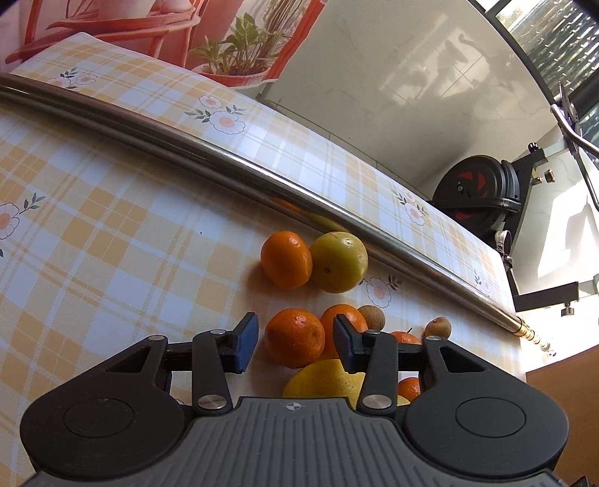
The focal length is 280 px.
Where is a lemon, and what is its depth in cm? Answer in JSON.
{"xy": [340, 257], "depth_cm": 19.7}
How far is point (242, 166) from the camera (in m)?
0.21
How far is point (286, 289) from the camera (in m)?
0.20
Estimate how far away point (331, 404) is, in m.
0.06
